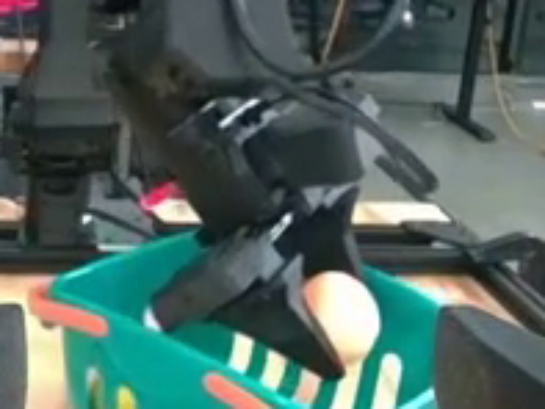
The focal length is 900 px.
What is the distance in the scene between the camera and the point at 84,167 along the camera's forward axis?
2.372 ft

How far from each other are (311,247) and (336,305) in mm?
39

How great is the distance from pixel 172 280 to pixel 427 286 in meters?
0.387

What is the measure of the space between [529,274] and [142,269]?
0.395 m

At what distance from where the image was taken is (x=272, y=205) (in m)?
0.467

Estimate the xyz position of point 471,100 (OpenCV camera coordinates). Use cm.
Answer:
(106.4, -56.7, 501.7)

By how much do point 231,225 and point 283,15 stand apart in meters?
0.115

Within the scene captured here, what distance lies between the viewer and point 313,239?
0.514 m

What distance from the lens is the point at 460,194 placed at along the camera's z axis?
3908 mm

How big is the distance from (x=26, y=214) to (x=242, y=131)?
33.9 cm

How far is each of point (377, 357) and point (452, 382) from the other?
1.464 feet

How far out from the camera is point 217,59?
40.2 cm

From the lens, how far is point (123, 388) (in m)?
0.476

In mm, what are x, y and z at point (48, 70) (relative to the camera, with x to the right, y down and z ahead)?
(-174, -104, 677)

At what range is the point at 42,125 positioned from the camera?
685mm

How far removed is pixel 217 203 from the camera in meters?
0.472

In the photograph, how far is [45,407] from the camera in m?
0.550

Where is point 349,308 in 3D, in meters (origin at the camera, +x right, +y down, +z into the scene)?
(0.040, 0.056, 0.496)
